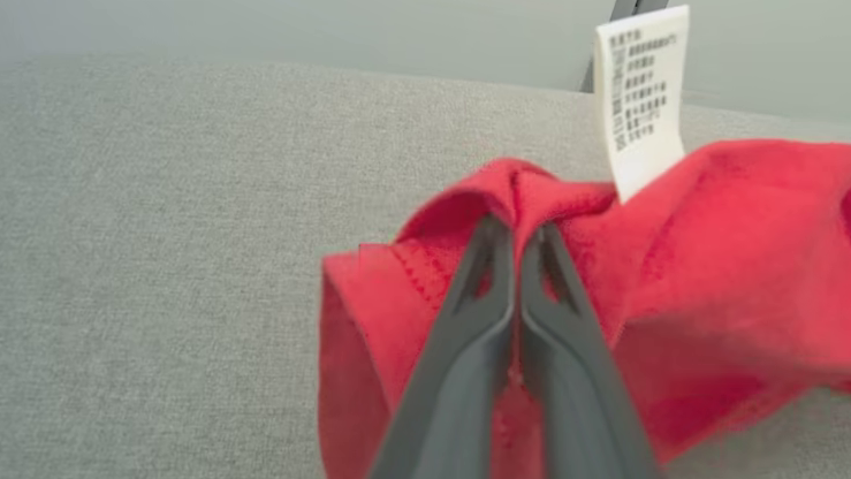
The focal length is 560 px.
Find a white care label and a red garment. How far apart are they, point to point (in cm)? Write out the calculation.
White care label: at (639, 42), depth ≈ 9.7 cm
Red garment: at (788, 274), depth ≈ 12.2 cm
Offset across the image ≈ 5.9 cm
Depth offset = 12.2 − 9.7 = 2.5 cm
Straight-line distance = √(offset across the image² + depth offset²) = √(5.9² + 2.5²) = 6.4 cm
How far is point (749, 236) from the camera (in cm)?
11.5
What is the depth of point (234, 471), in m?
0.215
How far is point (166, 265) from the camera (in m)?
0.275
